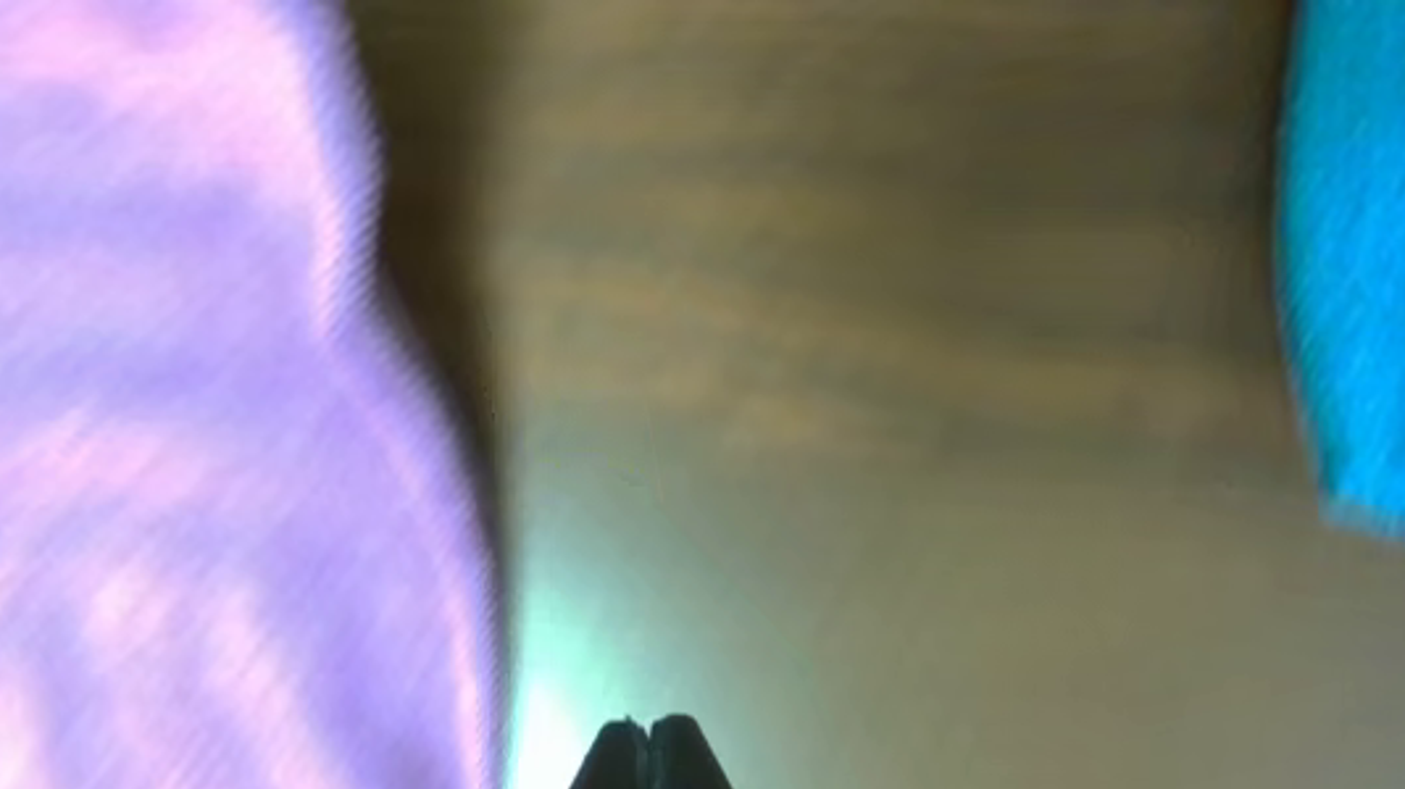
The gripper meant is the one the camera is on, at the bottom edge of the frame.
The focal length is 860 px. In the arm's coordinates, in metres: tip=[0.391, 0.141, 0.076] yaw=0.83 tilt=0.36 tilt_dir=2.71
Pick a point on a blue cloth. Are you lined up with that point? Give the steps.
Blue cloth: at (1385, 148)
Where the gripper would land: (685, 599)
Offset right in the image ≈ 0.121 m
Offset up in the image ≈ 0.086 m
Image right, in the arm's axes = (cos(yaw), sin(yaw)) = (cos(0.83), sin(0.83)) = (0.675, 0.738)
Image up, in the arm's axes = (-sin(yaw), cos(yaw)) = (-0.738, 0.675)
Move = offset right * image right + offset up * image up = 0.121 * (0.675, 0.738) + 0.086 * (-0.738, 0.675) = (0.018, 0.147) m
New position = tip + move = (0.391, 0.141) + (0.018, 0.147) = (0.409, 0.288) m
Length of the move = sqrt(0.018^2 + 0.147^2) = 0.148 m
Lined up (within 0.02 m)? 0.148 >= 0.02, so no
